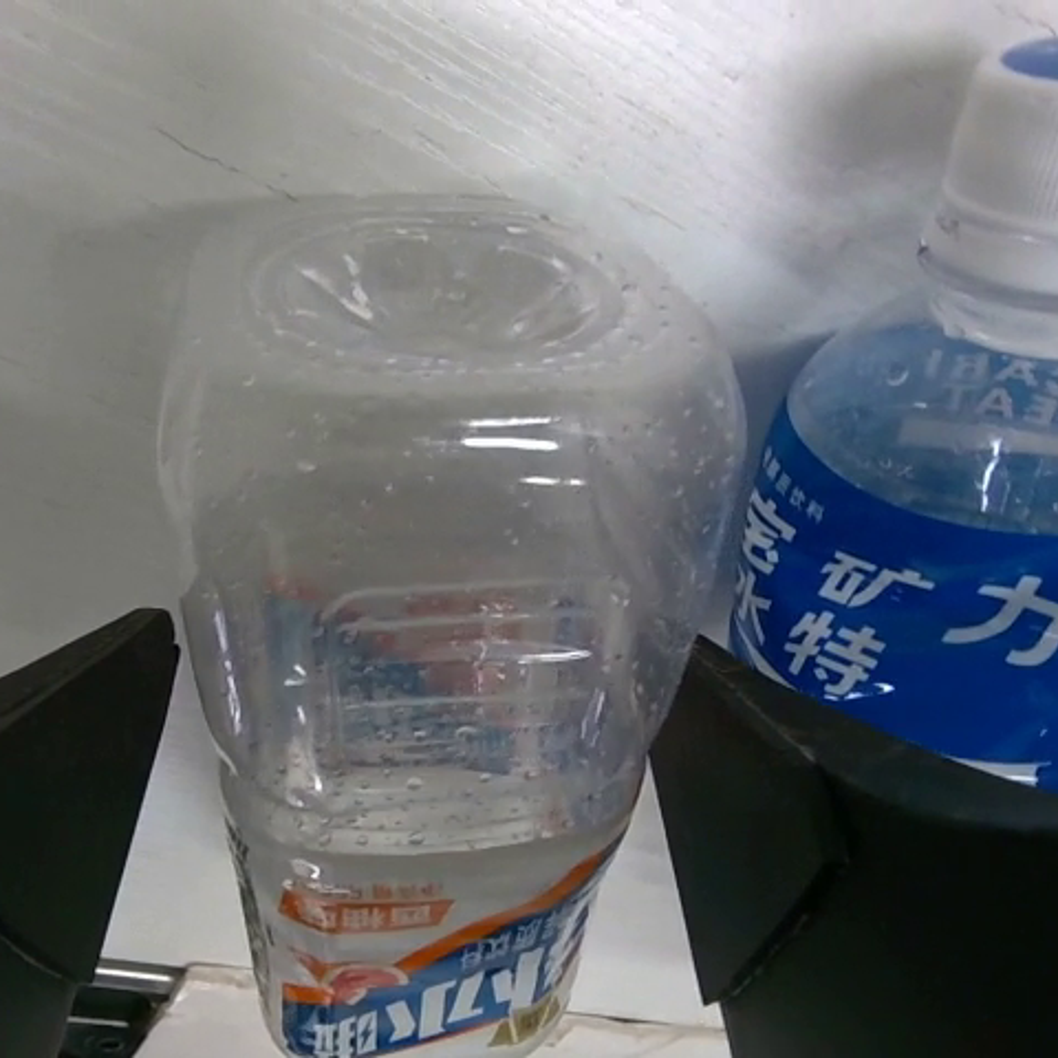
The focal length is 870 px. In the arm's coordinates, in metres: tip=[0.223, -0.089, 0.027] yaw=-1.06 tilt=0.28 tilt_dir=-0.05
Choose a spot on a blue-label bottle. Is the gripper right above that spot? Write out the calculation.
Blue-label bottle: pixel (979, 554)
Spot straight below the gripper: (399, 634)
Error right in the picture ≈ 0.073 m
Error up in the picture ≈ 0.034 m
Picture right, in the arm's axes = (cos(yaw), sin(yaw)) = (cos(-1.06), sin(-1.06)) = (0.489, -0.872)
Picture up, in the arm's axes = (-sin(yaw), cos(yaw)) = (0.872, 0.489)
Move = error right * picture right + error up * picture up = 0.073 * (0.489, -0.872) + 0.034 * (0.872, 0.489) = (0.065, -0.047) m
Target = tip + move = (0.223, -0.089) + (0.065, -0.047) = (0.288, -0.136) m
Length of the move = sqrt(0.065^2 + (-0.047)^2) = 0.080 m
Lined up (within 0.02 m)? 0.080 >= 0.02, so no
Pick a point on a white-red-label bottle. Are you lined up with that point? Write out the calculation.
White-red-label bottle: pixel (448, 640)
Spot straight below the gripper: (399, 634)
Error right in the picture ≈ 0.002 m
Error up in the picture ≈ 0.033 m
Picture right, in the arm's axes = (cos(yaw), sin(yaw)) = (cos(-1.06), sin(-1.06)) = (0.489, -0.872)
Picture up, in the arm's axes = (-sin(yaw), cos(yaw)) = (0.872, 0.489)
Move = error right * picture right + error up * picture up = 0.002 * (0.489, -0.872) + 0.033 * (0.872, 0.489) = (0.030, 0.014) m
Target = tip + move = (0.223, -0.089) + (0.030, 0.014) = (0.253, -0.075) m
Length of the move = sqrt(0.030^2 + 0.014^2) = 0.033 m
Lined up (within 0.02 m)? 0.033 >= 0.02, so no
